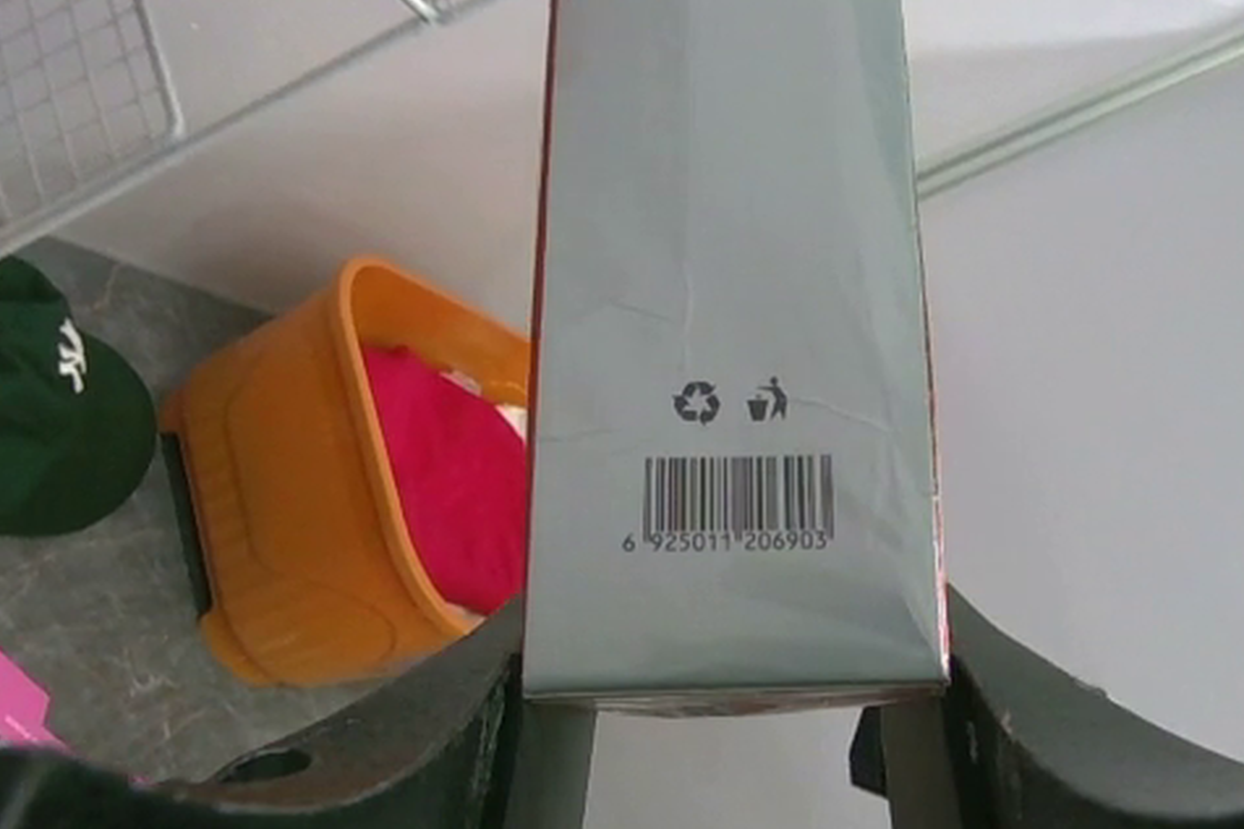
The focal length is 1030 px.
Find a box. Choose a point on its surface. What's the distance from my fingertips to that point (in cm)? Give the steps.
Where the fingertips would meet: pixel (737, 558), depth ≈ 14.9 cm
Box: pixel (730, 445), depth ≈ 10.2 cm
Forward = object depth − fingertip depth = 10.2 − 14.9 = -4.7 cm
Right of the fingertips ≈ 0.0 cm
Down from the fingertips ≈ -1.7 cm
Total distance = √(forward² + right² + down²) = √((-4.7)² + 0.0² + (-1.7)²) = 5.0 cm
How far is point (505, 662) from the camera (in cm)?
10.1
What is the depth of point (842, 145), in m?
0.111
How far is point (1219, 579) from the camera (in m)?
0.938
